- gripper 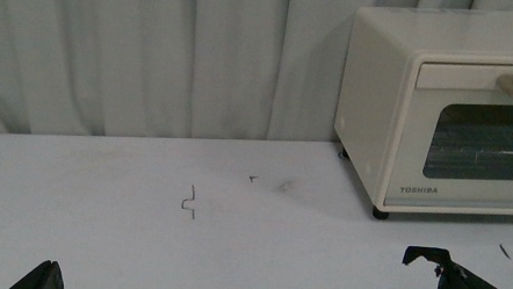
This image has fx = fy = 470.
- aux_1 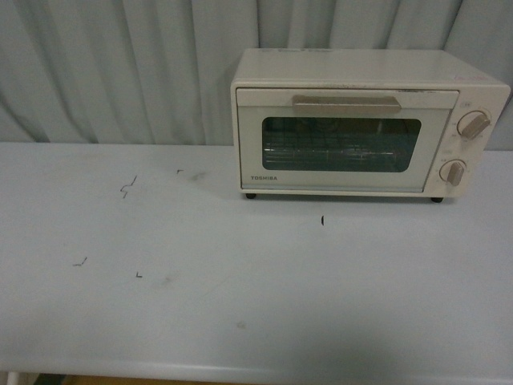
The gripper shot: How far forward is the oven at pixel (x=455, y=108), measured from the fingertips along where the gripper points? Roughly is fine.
340 millimetres
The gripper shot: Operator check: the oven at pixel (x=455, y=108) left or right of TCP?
right
